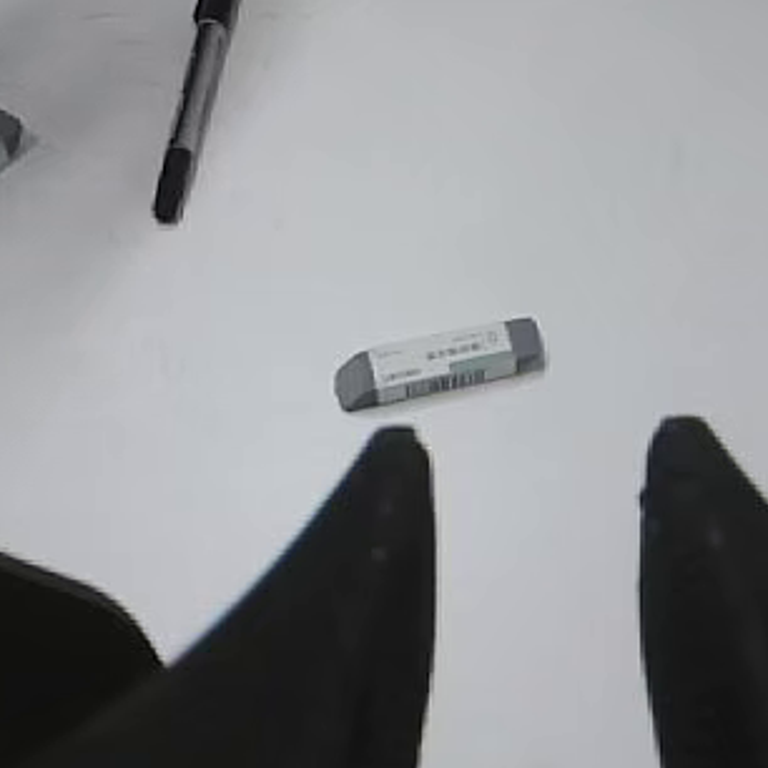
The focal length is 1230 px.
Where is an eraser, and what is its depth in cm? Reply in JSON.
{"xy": [442, 362], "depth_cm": 37.3}
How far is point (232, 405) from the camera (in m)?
0.37
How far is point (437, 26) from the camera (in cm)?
47.1
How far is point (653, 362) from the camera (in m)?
0.39
